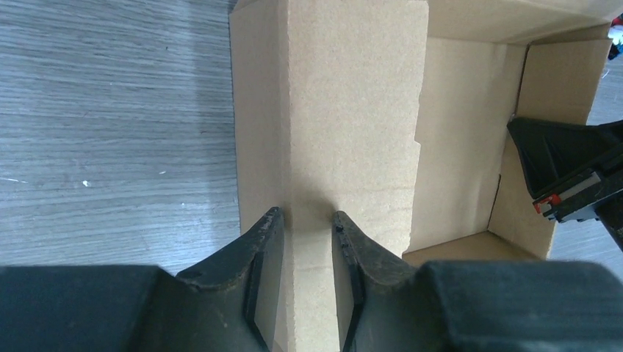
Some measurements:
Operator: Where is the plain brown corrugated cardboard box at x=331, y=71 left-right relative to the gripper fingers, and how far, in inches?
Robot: 0.4 inches right
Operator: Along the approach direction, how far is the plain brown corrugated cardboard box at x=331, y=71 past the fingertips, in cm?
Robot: Approximately 2.8 centimeters
